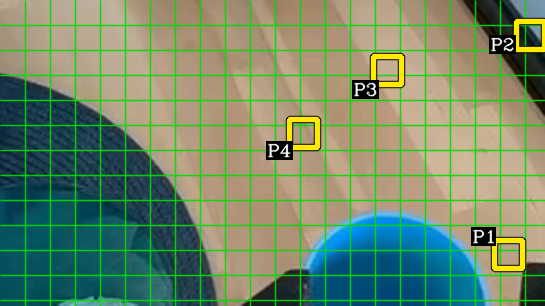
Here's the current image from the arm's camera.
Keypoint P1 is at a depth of 36 centimetres.
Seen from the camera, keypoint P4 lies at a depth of 40 centimetres.
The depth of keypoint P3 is 43 centimetres.
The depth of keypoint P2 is 43 centimetres.
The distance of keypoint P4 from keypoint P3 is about 8 centimetres.
